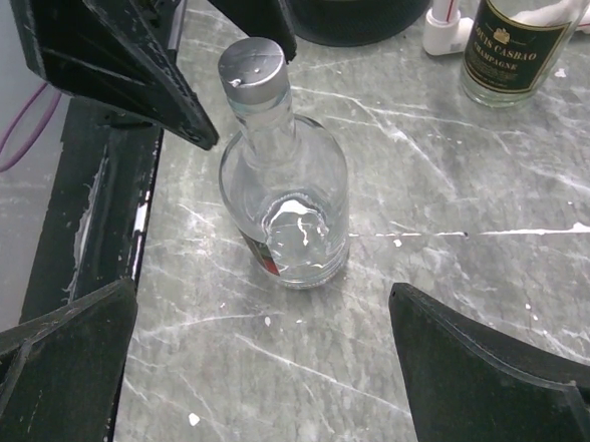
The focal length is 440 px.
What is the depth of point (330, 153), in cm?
27.9
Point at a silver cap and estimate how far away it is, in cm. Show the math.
Location: (252, 64)
Edges: (221, 78), (285, 62)
Apparent size = sqrt((285 - 221)**2 + (78 - 62)**2) = 66 px
True size ~ 3.1 cm
Depth = focal length * true size / apparent size = 440 * 3.1 / 66 = 20.7 cm
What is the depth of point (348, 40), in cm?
50.7
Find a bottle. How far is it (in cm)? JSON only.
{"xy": [282, 170], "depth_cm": 25.8}
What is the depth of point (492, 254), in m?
0.395
